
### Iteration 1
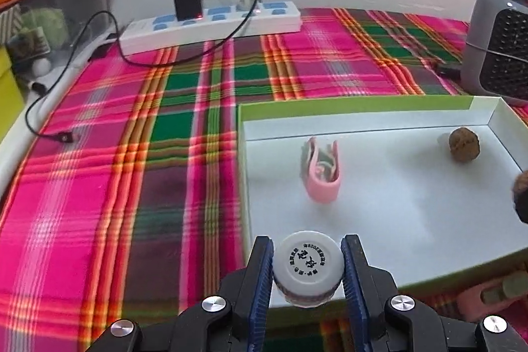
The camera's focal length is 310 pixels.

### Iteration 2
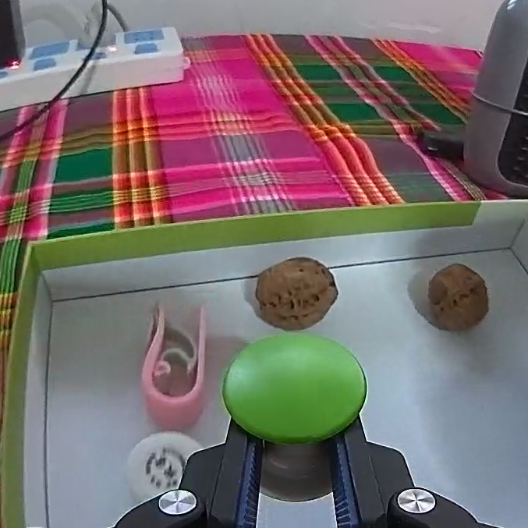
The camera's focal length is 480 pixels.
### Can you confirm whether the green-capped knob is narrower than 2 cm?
nope

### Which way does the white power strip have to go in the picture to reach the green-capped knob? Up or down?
down

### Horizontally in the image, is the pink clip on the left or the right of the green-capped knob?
left

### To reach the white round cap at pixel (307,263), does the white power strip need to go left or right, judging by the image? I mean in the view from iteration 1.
right

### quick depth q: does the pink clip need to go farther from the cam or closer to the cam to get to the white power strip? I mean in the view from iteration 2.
farther

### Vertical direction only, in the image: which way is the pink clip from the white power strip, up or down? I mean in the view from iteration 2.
down

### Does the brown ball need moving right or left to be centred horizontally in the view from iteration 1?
left

